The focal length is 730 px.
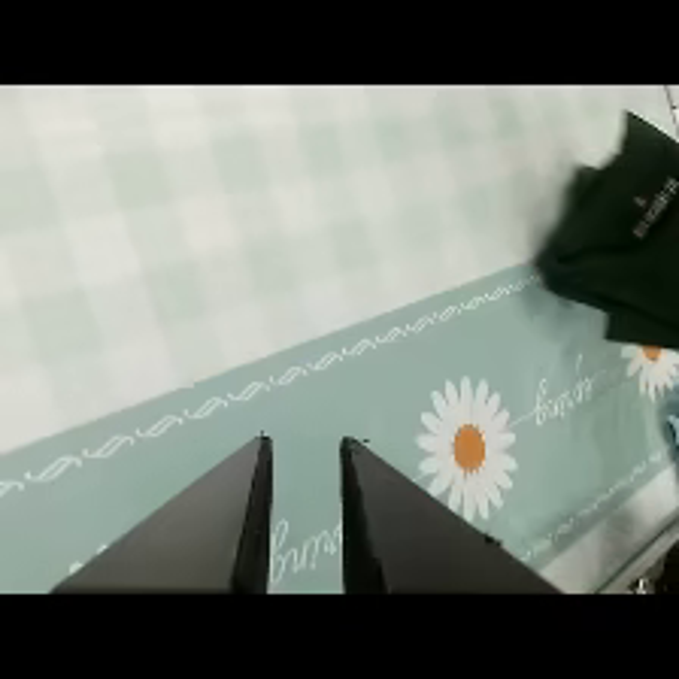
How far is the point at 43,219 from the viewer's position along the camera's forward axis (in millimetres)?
431

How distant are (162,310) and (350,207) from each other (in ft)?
0.596

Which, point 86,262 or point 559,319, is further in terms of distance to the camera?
point 559,319

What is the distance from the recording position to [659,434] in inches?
30.37

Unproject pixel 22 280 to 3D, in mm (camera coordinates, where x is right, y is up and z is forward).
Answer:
(-169, 41, 420)

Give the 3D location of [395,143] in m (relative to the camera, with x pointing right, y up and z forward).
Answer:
(0.065, 0.172, 0.602)

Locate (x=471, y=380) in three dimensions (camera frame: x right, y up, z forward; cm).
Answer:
(13.2, -2.5, 62.1)

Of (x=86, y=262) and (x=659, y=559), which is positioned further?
(x=659, y=559)

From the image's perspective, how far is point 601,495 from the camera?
70.4cm

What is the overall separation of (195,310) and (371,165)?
203mm

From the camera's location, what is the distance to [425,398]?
588mm

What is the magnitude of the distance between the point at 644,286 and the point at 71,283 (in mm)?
492

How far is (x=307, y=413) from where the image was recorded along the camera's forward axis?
0.522 m

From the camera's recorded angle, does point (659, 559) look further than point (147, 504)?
Yes

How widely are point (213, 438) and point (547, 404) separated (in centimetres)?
34.2

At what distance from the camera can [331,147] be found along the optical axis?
1.848 ft

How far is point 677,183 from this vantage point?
0.650m

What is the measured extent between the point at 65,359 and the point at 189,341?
0.081 m

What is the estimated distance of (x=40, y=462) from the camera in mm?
414

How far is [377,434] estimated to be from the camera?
55.6 centimetres

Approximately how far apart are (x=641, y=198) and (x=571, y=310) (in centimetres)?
12.0
